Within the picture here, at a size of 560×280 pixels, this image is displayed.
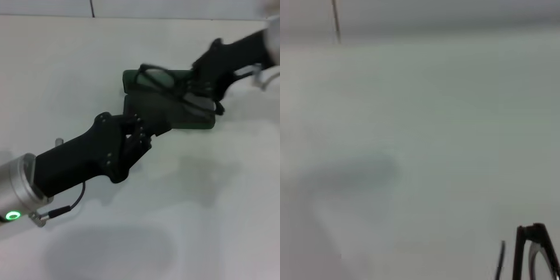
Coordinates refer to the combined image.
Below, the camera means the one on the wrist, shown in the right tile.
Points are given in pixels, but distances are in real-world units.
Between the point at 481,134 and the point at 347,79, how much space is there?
187 mm

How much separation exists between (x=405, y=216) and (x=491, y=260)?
82 millimetres

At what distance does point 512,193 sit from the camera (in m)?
0.449

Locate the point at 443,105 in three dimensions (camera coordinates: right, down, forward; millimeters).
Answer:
(27, -40, 568)

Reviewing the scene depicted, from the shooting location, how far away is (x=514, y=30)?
73.3cm

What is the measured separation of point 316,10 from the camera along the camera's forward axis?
70.1cm

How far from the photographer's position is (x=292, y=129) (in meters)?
0.521

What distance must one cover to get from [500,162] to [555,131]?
8.8 cm

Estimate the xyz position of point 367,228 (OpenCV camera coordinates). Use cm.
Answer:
(-4.2, 7.3, 41.0)

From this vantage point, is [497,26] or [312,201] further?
[497,26]

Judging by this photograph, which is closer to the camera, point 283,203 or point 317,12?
point 283,203

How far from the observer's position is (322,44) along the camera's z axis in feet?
2.221

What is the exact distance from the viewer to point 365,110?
1.823 feet

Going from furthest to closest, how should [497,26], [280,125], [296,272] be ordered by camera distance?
[497,26], [280,125], [296,272]

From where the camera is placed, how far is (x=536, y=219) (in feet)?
1.388

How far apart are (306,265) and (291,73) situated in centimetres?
30.4

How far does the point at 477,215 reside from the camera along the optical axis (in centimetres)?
42.5

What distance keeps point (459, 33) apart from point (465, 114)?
23.1cm

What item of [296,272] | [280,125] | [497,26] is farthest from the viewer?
[497,26]

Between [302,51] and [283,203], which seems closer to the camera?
[283,203]

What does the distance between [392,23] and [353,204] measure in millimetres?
372

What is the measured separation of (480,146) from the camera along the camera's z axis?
50.6cm

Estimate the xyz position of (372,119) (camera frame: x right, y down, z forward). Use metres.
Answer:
(-0.051, -0.023, 0.542)
